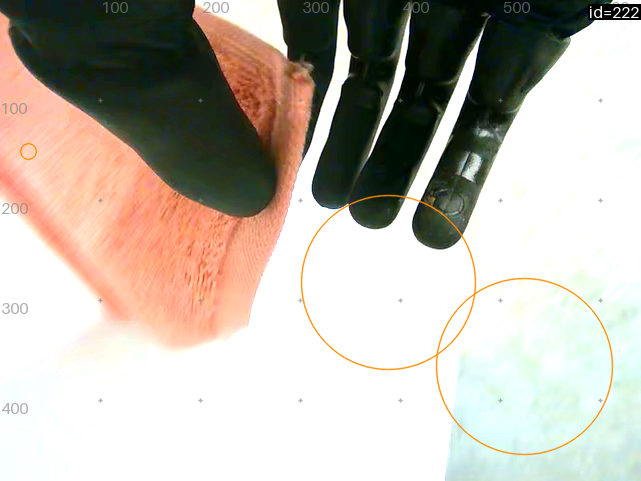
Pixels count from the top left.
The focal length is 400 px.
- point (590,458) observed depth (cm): 68.7
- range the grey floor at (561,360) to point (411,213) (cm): 35.6
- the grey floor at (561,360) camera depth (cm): 66.8
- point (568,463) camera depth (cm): 70.4
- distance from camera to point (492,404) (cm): 73.4
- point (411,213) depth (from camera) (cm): 70.8
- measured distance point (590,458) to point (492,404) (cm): 17.6
